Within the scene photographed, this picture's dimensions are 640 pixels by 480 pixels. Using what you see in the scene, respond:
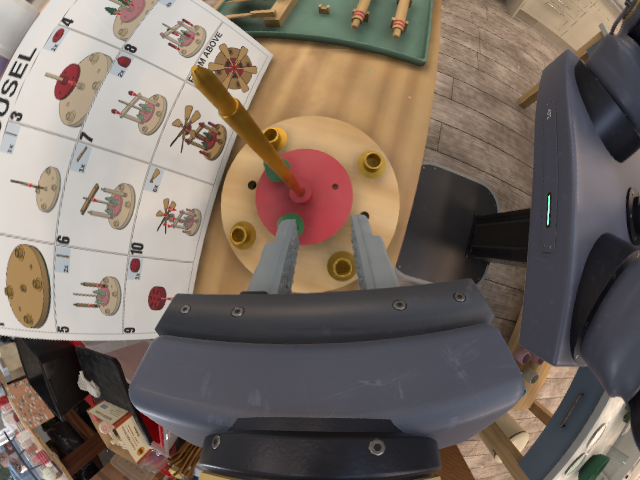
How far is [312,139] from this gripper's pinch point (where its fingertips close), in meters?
0.14

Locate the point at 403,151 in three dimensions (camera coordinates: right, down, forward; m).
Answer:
(0.102, -0.108, 0.271)

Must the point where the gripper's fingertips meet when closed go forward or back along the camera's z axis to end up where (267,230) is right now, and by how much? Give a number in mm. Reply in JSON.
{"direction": "forward", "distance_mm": 95}

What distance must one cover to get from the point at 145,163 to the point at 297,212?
0.17m

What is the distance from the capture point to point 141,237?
0.709ft

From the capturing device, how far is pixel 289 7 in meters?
0.26

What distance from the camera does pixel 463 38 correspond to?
3.489ft

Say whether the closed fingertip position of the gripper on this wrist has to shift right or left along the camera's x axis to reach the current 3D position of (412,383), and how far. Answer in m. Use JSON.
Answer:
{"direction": "right", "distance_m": 0.018}

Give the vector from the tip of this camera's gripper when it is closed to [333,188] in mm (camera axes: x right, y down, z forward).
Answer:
(11, -48, 90)

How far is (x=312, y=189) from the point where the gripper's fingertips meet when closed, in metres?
0.08

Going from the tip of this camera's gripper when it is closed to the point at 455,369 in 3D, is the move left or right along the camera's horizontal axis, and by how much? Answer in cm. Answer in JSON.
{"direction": "right", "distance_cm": 3.0}

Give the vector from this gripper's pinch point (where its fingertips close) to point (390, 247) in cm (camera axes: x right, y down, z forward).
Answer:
(7.8, 1.5, 10.9)

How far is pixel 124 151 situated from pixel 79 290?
0.500ft

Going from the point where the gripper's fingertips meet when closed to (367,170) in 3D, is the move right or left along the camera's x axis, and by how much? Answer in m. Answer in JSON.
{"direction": "right", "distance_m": 0.047}

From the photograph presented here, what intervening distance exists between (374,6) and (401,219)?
0.36m

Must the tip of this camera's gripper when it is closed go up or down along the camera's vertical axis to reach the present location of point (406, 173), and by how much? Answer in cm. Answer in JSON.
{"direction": "up", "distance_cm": 7.3}

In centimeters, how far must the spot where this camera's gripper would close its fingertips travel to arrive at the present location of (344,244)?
9.3

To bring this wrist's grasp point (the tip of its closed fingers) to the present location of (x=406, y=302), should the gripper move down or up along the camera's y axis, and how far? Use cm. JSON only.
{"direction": "down", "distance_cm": 2.6}

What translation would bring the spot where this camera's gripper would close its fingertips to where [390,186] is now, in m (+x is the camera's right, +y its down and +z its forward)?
(0.073, -0.051, 0.085)

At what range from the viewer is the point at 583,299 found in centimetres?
13.9
